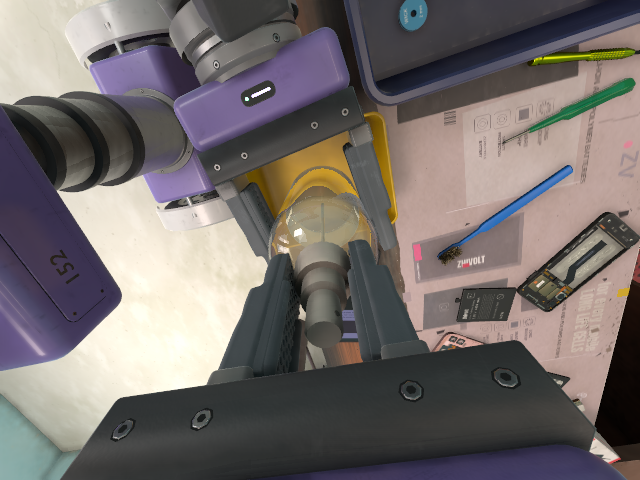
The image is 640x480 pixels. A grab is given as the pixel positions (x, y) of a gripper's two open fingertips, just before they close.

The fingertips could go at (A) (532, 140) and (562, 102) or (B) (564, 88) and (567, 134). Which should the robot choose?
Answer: B

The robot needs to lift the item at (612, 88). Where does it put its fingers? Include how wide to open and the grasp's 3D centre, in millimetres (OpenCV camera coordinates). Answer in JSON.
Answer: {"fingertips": [[560, 97], [564, 128]], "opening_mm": 36, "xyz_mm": [274, -143, 320]}

